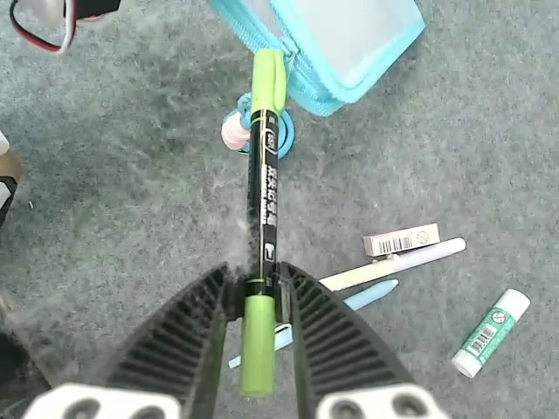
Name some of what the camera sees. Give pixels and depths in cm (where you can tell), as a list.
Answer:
- blue cord (287, 133)
- pale yellow-white pen (393, 264): 31.6 cm
- eraser (401, 240): 31.2 cm
- light-blue pen (367, 296): 31.0 cm
- pouch (349, 39)

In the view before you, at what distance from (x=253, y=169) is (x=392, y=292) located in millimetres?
222

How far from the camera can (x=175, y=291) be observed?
28.0 cm

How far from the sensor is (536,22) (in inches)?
14.76

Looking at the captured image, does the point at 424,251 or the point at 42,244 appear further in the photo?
the point at 424,251

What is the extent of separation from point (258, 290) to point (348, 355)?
0.132ft

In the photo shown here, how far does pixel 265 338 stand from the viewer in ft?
0.389

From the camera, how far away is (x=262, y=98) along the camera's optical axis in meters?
0.150

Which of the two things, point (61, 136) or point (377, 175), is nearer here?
point (61, 136)

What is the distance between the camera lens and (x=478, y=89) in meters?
0.354

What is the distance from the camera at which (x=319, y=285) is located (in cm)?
11.9

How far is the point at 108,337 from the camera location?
268mm

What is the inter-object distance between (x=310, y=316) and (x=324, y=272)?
20.3 centimetres

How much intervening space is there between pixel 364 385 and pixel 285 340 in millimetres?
215

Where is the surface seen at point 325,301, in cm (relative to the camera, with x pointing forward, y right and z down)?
(11.1, 1.1, 2.6)

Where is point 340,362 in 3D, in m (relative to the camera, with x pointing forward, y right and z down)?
(0.089, 0.012, 0.034)

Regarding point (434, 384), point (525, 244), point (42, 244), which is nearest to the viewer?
point (42, 244)

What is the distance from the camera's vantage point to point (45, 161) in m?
0.264
